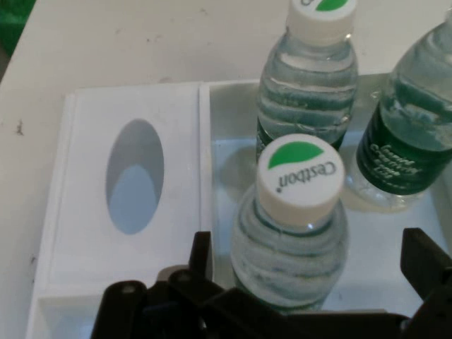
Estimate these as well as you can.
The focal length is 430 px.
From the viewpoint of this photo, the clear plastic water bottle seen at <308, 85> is 9.2 inches away.
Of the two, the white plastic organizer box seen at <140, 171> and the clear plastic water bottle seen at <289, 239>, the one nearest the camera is the clear plastic water bottle.
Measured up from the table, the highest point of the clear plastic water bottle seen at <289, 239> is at 7.5 inches.
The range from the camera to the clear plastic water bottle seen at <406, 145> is 10.5 inches.
